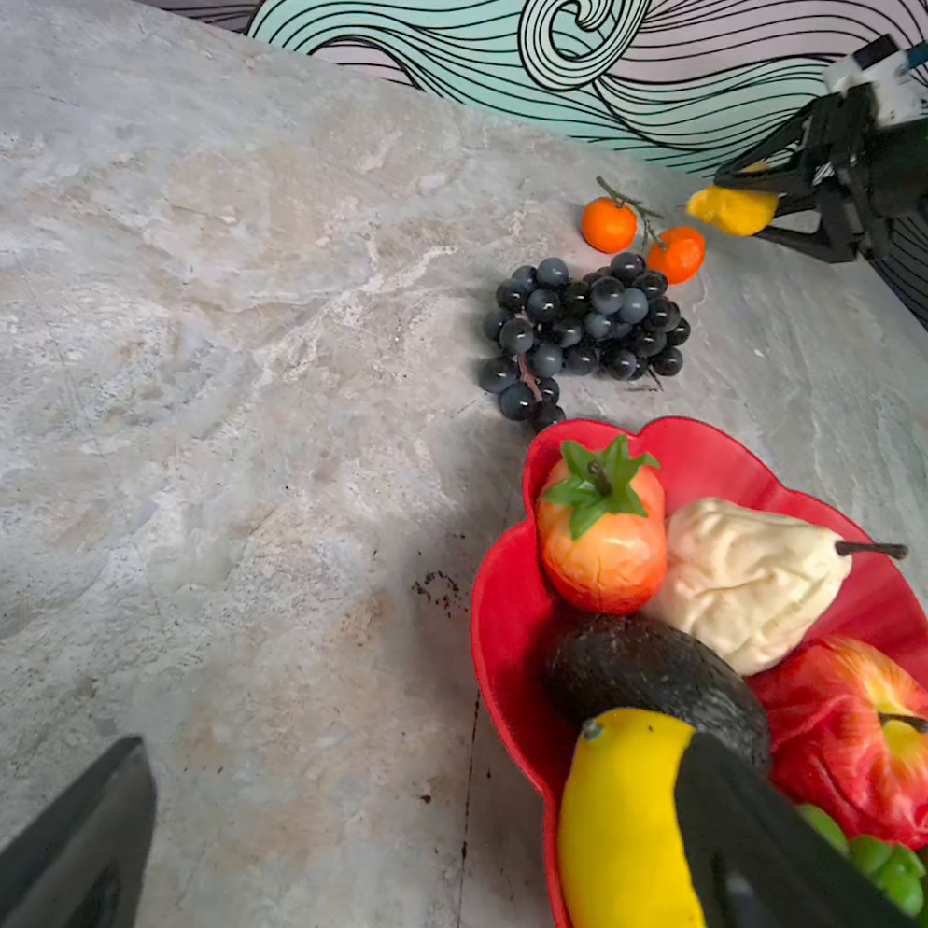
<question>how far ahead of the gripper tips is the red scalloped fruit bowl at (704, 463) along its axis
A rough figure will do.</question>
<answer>Something like 8 inches.</answer>
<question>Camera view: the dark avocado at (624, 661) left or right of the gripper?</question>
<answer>right</answer>
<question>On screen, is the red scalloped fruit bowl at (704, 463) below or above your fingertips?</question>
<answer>The red scalloped fruit bowl at (704, 463) appears above the fingertips in the frame.</answer>
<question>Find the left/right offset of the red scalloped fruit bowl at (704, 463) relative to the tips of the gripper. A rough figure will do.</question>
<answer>Should be 6 inches to the right.</answer>
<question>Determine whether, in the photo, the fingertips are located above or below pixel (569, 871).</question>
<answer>In the photo, the fingertips are above pixel (569, 871).</answer>
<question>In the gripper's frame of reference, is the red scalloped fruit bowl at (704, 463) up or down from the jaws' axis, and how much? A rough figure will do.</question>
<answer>Move 3 inches down.</answer>
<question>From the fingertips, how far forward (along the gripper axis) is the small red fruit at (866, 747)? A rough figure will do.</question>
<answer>About 3 inches along the axis.</answer>
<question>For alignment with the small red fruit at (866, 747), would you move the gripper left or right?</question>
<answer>right</answer>
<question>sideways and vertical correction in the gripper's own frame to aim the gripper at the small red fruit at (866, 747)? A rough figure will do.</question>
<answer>Go 6 inches to the right and 5 inches down.</answer>
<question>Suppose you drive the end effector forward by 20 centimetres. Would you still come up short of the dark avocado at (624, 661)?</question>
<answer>no</answer>
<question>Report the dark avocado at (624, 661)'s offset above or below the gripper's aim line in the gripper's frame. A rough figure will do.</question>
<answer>The gripper's vertical error to the dark avocado at (624, 661), expressed in its own frame, is 4 inches down.</answer>
